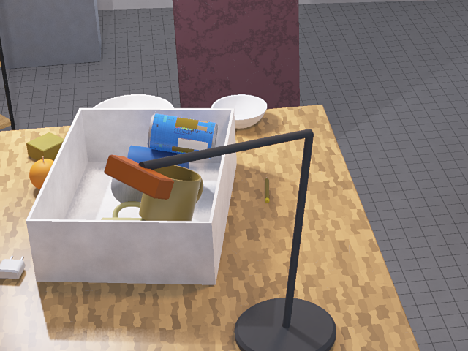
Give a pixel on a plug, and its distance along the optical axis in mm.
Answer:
(12, 268), 1749 mm

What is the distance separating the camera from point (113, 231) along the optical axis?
168.2cm

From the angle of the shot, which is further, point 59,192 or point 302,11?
point 302,11

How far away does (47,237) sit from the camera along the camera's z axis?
1699 millimetres

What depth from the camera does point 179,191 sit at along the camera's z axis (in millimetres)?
1722

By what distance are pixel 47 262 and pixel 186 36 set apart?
5.438 feet

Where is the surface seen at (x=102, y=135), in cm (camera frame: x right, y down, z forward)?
(-25.6, -7.8, 205.1)

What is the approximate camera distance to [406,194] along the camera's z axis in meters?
3.349

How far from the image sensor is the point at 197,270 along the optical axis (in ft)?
5.599

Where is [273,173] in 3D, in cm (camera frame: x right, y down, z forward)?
(7.7, -0.4, 202.0)

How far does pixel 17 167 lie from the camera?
6.840 feet

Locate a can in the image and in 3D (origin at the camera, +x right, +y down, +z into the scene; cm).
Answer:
(180, 134), at (-9.6, -7.5, 190.7)

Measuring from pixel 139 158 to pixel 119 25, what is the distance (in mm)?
2839

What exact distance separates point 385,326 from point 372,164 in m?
1.948

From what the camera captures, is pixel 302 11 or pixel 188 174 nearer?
pixel 188 174

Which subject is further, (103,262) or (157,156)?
(157,156)

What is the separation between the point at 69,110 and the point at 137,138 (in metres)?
1.978

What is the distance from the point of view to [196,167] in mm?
2049

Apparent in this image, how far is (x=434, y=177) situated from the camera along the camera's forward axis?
11.257 ft
